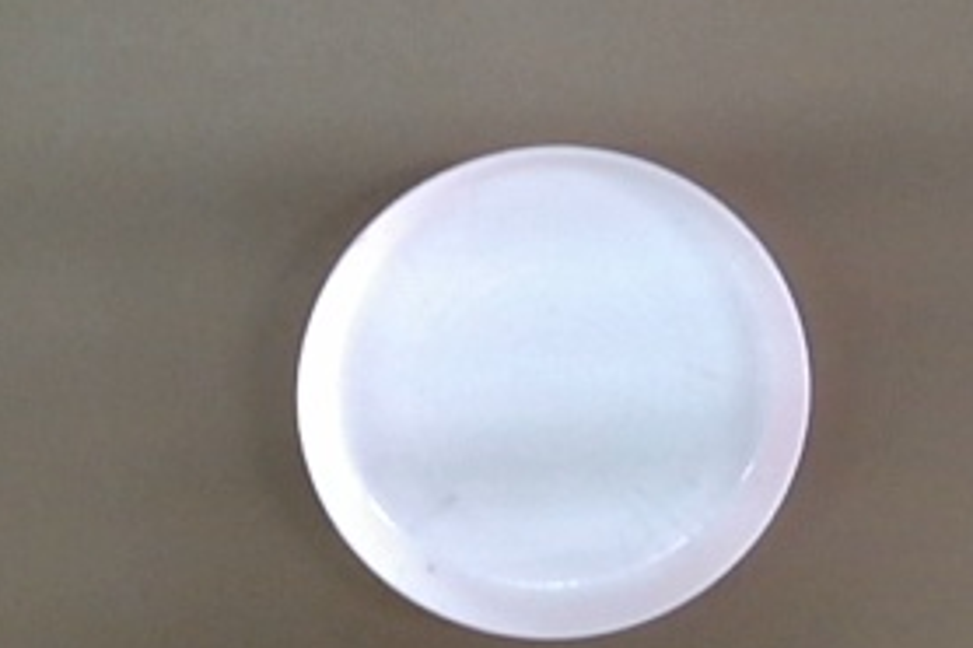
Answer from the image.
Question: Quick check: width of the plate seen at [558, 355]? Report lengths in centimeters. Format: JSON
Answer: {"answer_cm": 18.4}

